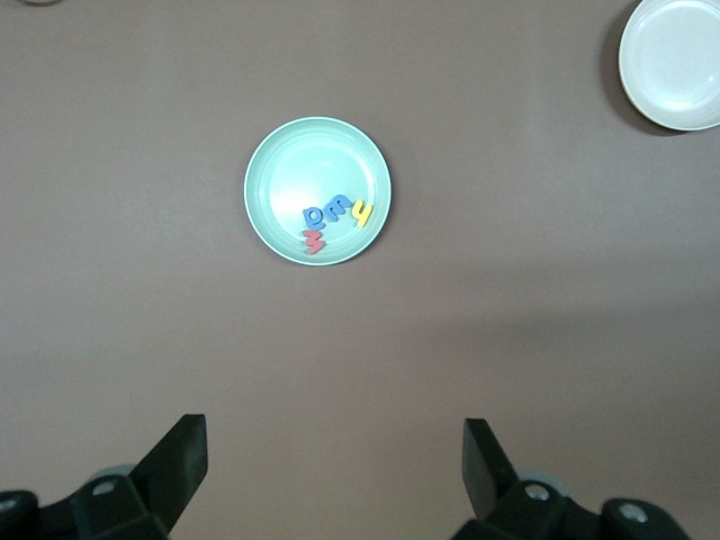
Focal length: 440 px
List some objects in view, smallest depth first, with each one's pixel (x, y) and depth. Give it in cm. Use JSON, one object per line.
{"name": "white plate", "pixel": [669, 56], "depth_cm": 58.9}
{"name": "yellow plastic letter", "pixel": [362, 215], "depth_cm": 60.7}
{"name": "blue plastic letter", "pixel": [313, 216], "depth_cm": 60.8}
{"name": "blue plastic letter", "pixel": [339, 205], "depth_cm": 60.8}
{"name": "mint green plate", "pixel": [317, 190], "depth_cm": 61.0}

